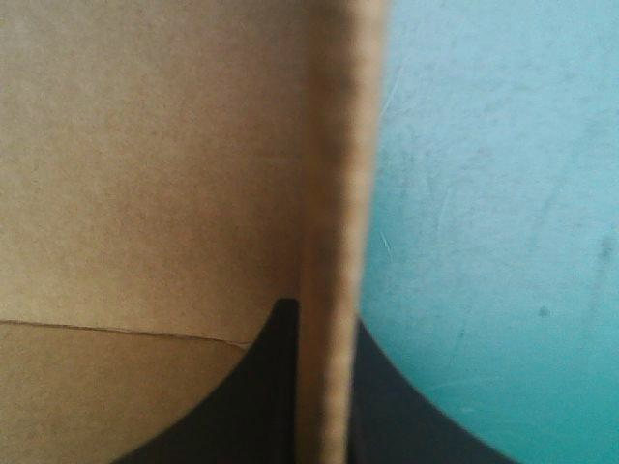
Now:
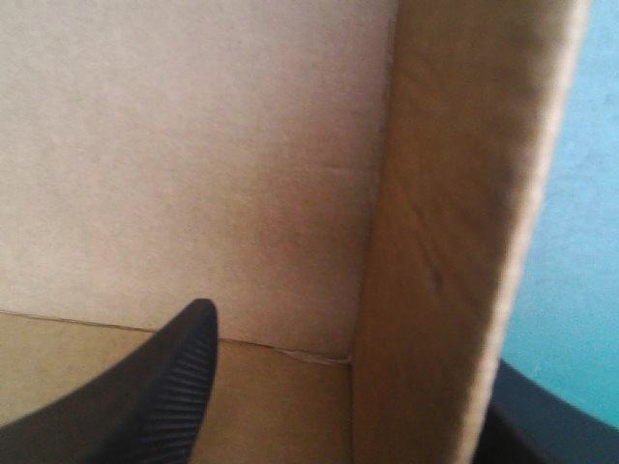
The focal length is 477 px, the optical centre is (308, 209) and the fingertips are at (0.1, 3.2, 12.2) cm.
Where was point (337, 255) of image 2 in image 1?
[281, 248]
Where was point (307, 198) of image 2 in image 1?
[243, 190]
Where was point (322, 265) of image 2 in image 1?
[267, 258]
